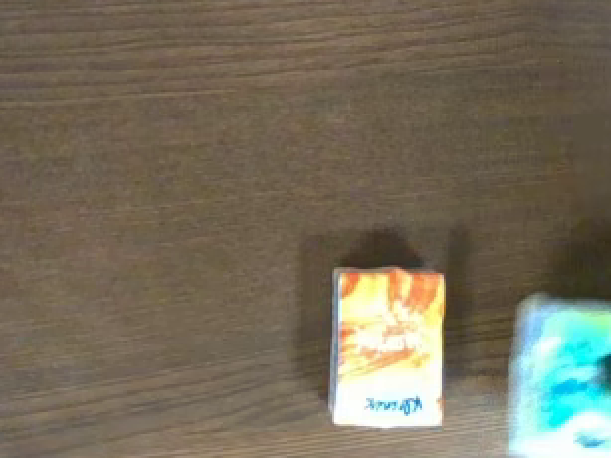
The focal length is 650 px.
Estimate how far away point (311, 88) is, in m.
0.33
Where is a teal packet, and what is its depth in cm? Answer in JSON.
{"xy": [574, 419], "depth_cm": 30.9}
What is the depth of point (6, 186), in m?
0.32
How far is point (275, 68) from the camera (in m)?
0.33
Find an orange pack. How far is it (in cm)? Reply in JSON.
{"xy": [387, 299], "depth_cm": 30.6}
